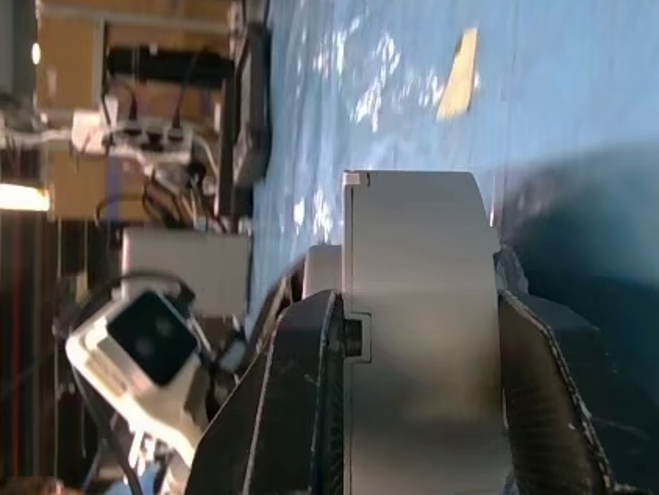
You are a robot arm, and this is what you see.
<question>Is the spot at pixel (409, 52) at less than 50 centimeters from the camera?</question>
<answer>yes</answer>
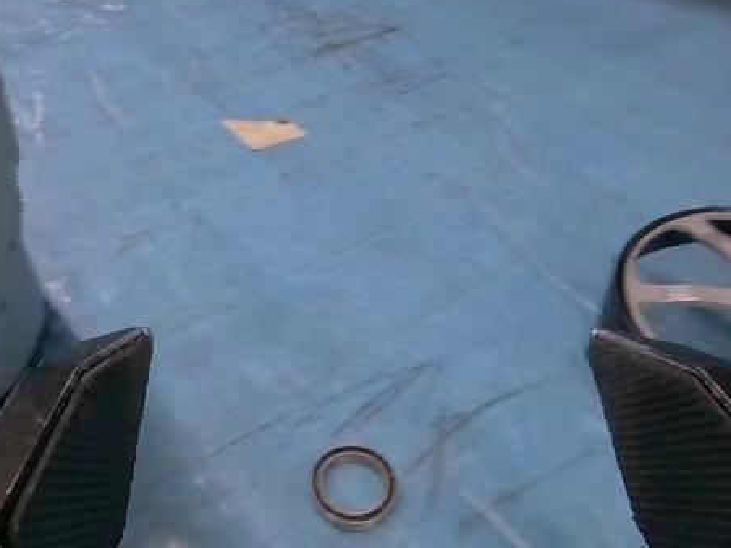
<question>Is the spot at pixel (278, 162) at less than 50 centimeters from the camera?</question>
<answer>yes</answer>
